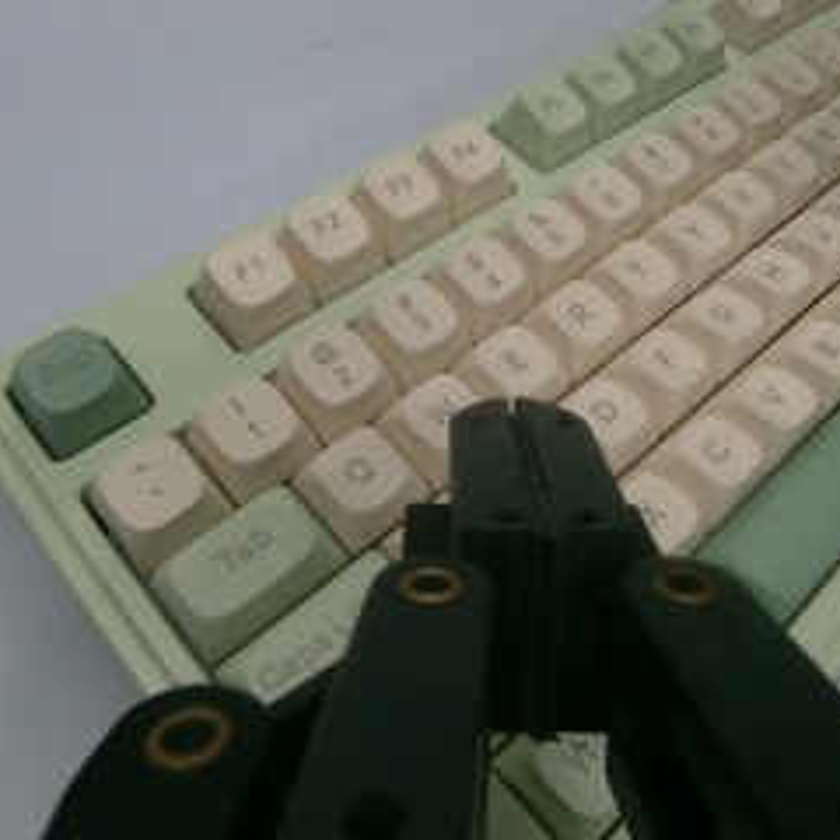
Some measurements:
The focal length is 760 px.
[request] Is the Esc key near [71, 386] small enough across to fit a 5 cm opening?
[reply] Yes.
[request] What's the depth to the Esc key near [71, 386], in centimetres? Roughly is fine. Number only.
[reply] 13
